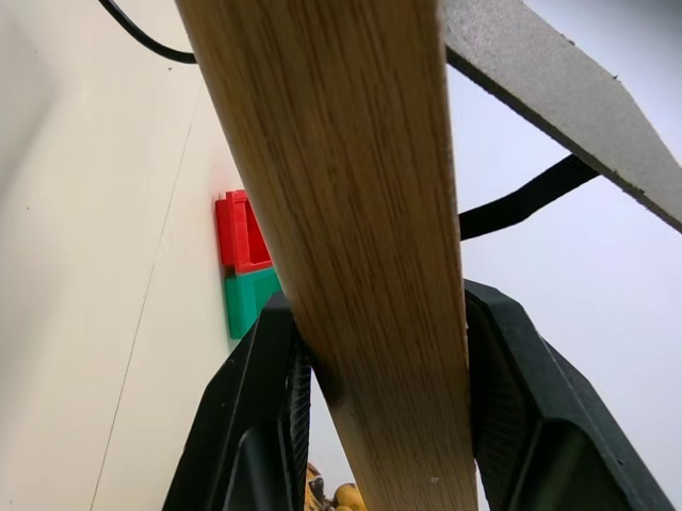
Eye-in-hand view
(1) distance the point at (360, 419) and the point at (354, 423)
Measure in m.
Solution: Straight line: 0.002 metres.
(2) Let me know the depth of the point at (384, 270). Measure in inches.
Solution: It's 2.4 inches away.
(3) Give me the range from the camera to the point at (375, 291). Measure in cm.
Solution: I'd estimate 6.3 centimetres.
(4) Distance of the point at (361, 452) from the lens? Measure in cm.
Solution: That's 8.5 centimetres.
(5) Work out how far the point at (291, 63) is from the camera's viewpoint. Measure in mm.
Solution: Somewhere near 51 millimetres.
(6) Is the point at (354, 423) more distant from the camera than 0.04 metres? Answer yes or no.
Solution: Yes.
